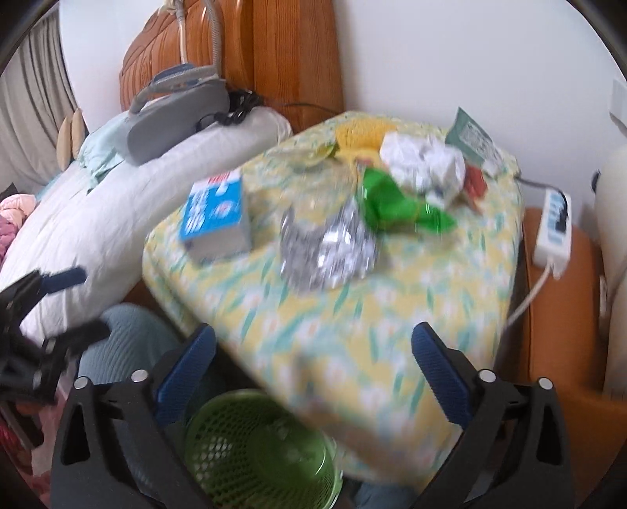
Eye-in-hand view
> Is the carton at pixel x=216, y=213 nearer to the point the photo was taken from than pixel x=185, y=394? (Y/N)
N.
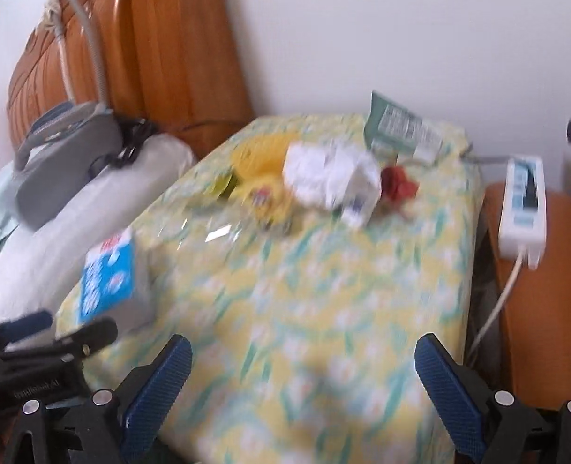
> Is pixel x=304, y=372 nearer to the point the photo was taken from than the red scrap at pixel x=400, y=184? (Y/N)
Y.
